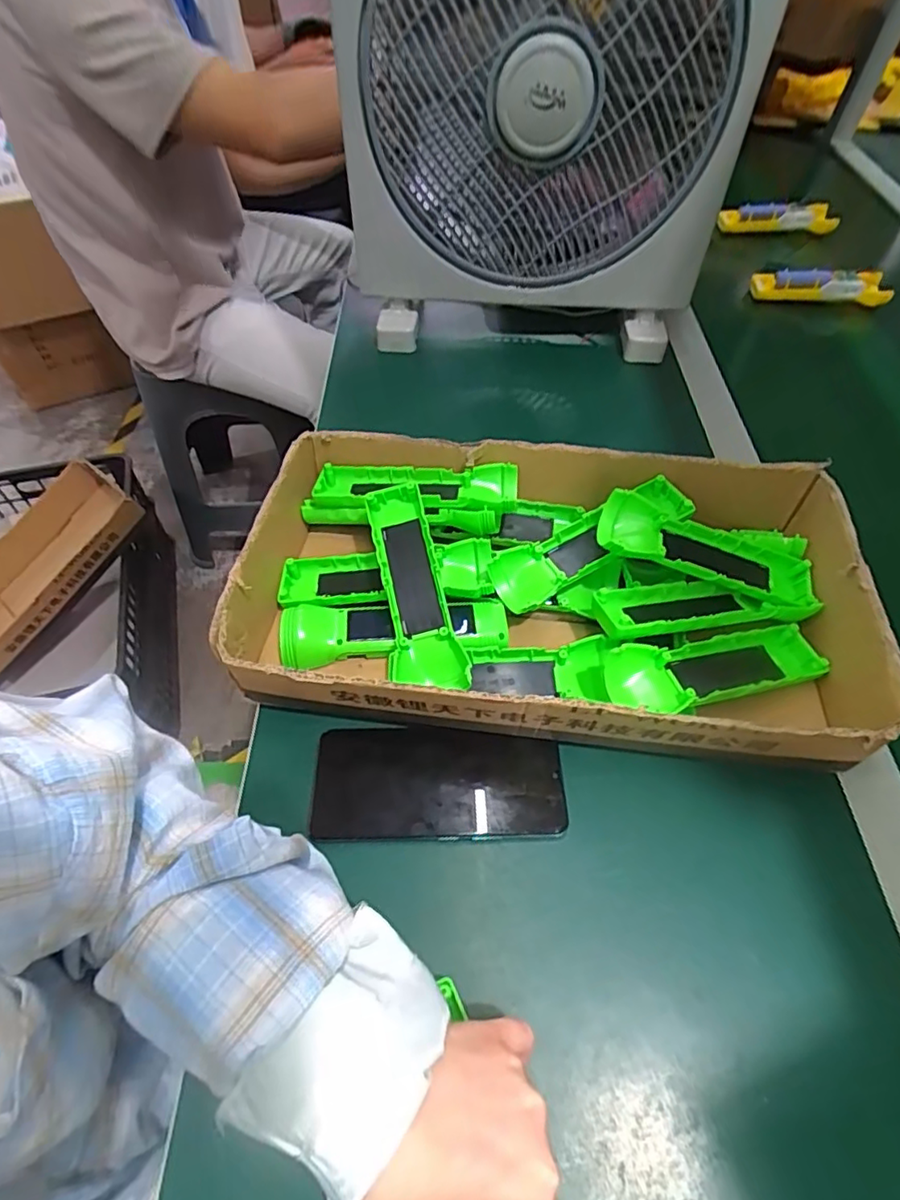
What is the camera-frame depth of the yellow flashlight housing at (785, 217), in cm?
89.1
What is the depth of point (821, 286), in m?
0.749
